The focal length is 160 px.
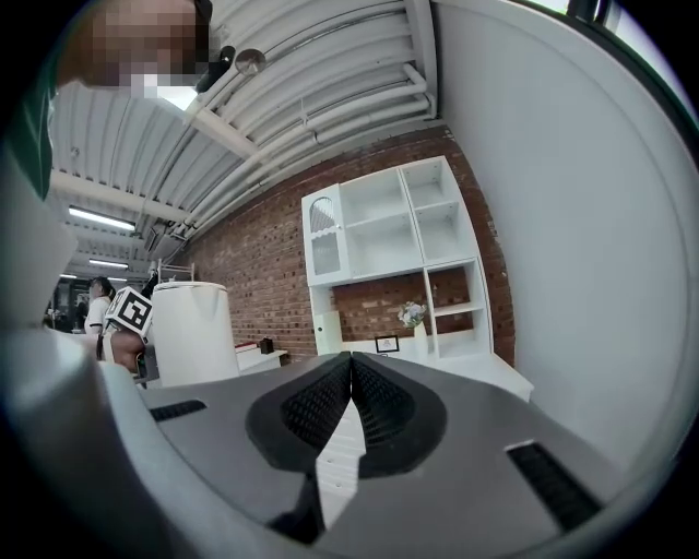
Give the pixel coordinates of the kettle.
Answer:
[193,333]

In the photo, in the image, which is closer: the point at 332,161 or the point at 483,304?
the point at 483,304

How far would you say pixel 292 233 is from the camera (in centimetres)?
161.5

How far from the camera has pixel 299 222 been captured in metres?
1.595

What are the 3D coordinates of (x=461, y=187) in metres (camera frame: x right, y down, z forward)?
(0.889, -0.687, 1.087)

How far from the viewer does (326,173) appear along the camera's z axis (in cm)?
155.6

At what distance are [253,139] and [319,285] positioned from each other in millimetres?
1965

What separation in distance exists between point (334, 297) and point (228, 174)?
2361mm

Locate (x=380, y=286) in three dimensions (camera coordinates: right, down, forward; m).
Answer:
(0.231, 0.105, 1.245)

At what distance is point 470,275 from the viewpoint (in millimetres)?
869

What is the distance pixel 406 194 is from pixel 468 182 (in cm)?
68.0

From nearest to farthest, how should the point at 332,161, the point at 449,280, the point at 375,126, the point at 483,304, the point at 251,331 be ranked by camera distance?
1. the point at 483,304
2. the point at 449,280
3. the point at 375,126
4. the point at 332,161
5. the point at 251,331

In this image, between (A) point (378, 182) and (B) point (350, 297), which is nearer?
(A) point (378, 182)

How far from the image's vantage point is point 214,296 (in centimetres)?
20.5

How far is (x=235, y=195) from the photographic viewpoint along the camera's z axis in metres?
1.830

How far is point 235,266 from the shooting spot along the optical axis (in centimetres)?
193.6

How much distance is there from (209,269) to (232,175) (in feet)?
5.401

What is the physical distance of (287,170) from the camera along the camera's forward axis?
158.9cm
